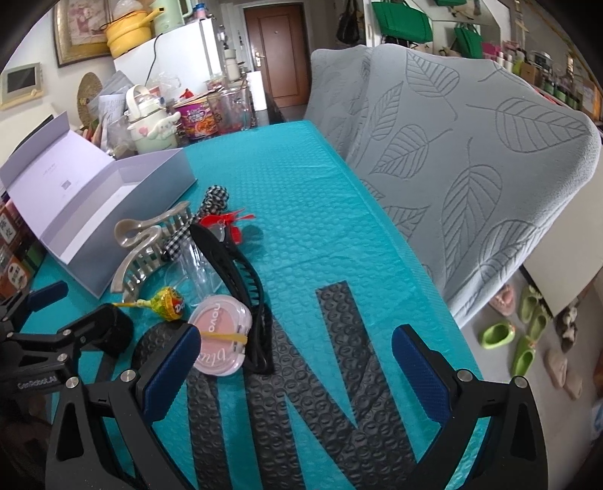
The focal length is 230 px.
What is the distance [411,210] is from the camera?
0.323m

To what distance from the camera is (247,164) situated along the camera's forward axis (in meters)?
0.313

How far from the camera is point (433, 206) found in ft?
0.939

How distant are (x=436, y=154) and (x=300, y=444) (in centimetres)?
37.2

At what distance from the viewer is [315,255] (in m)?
0.191

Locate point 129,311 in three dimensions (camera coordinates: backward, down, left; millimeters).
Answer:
(-173, 51, 158)

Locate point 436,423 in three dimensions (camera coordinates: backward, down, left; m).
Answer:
(-0.090, 0.096, -0.081)

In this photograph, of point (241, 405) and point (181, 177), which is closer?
point (241, 405)

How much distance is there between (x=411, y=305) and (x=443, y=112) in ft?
1.014

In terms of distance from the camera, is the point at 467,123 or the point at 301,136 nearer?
the point at 467,123

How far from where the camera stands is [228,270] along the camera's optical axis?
15.8cm

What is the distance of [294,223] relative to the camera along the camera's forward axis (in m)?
0.220

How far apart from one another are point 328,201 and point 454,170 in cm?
19.6

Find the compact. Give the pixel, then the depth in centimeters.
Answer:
(222,344), 13.4 centimeters

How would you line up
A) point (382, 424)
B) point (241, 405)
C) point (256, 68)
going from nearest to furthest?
point (382, 424)
point (241, 405)
point (256, 68)

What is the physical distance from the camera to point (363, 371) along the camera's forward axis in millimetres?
124

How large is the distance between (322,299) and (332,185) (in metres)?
0.139

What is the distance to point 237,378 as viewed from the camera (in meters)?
0.133
